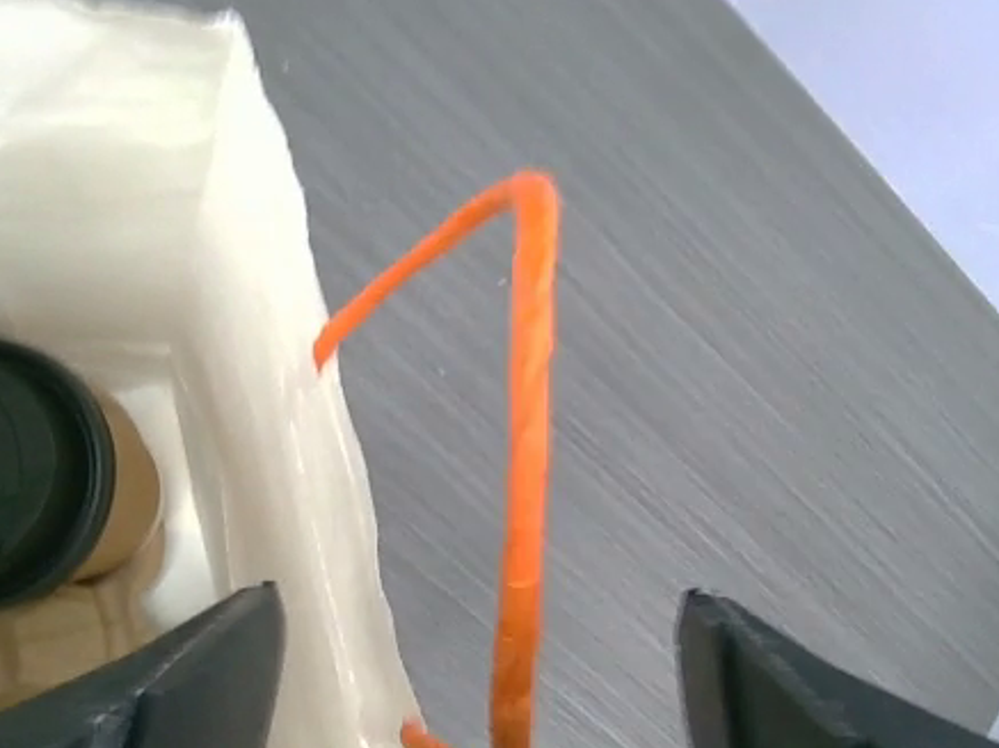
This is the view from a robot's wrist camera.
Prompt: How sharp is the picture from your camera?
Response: The picture is somewhat soft and blurry, with little fine detail.

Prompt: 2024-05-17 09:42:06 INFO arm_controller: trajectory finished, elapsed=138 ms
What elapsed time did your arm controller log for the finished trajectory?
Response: 138 ms

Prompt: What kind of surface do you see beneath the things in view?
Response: A grey, wood-grain surface

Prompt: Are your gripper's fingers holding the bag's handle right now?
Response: No, they aren't.

Prompt: What is the remaining forward travel for the fingers to reach the tan pulp carrier at (35, 648), in millimeters? Reply in plain English.
Response: The tan pulp carrier at (35, 648): 108 mm.

Prompt: The tan pulp carrier at (35, 648), left or right of the fingertips, and how much, in millimeters? Reply in plain English.
Response: Around 189 mm left.

